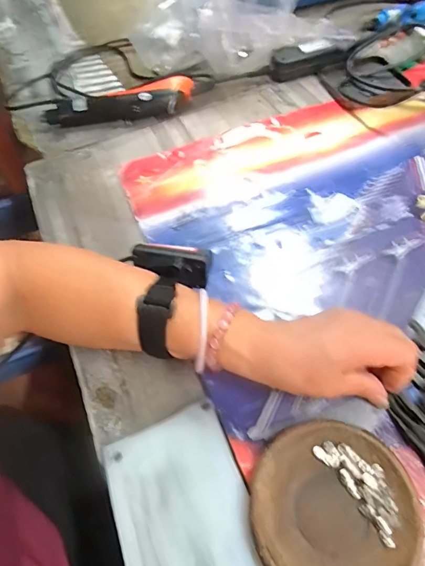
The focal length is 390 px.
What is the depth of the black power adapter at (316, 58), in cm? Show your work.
Opposite edges: (269, 63), (353, 45)
Physical size across the view: about 12.5 cm
Apparent size = sqrt((353 - 269)^2 + (63 - 45)^2) = 86 px
Depth = focal length * physical size / apparent size = 390 * 12.5 / 86 = 56.7 cm
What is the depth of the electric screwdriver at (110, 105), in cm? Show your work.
Opposite edges: (46, 122), (193, 89)
Physical size across the view: about 21.0 cm
Apparent size = sqrt((193 - 46)^2 + (122 - 89)^2) = 151 px
Depth = focal length * physical size / apparent size = 390 * 21.0 / 151 = 54.2 cm
